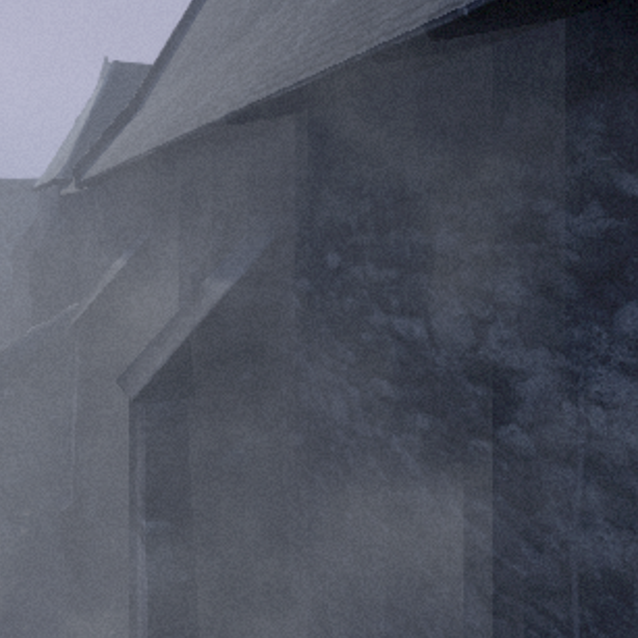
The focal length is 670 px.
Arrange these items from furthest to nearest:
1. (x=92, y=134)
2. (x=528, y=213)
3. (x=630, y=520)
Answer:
(x=92, y=134) > (x=528, y=213) > (x=630, y=520)

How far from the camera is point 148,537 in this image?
523 cm

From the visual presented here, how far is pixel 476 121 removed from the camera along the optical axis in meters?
3.20

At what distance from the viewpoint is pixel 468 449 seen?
355 centimetres

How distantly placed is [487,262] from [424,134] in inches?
32.1

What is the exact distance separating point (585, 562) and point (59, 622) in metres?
10.1

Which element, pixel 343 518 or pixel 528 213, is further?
pixel 343 518

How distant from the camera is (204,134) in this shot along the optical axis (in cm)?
534

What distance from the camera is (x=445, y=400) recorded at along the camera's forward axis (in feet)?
12.0

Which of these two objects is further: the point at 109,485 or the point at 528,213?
the point at 109,485

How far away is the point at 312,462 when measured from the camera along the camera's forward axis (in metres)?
5.12

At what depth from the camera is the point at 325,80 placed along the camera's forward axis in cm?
343

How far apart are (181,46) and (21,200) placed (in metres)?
29.2

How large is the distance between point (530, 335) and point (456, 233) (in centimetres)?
65

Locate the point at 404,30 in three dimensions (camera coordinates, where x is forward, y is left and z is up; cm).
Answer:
(276, -37, 127)

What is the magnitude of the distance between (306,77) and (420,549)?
2.69 metres

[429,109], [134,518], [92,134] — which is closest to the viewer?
[429,109]

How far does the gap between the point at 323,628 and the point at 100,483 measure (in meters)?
5.14

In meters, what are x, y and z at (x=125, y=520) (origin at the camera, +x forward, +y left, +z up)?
(9.60, 2.70, -2.68)

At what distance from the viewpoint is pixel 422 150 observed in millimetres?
3590

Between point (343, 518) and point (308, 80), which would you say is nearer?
point (308, 80)

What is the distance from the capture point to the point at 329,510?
4.95 m

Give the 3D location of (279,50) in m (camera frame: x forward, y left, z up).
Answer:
(4.84, 0.31, 2.07)
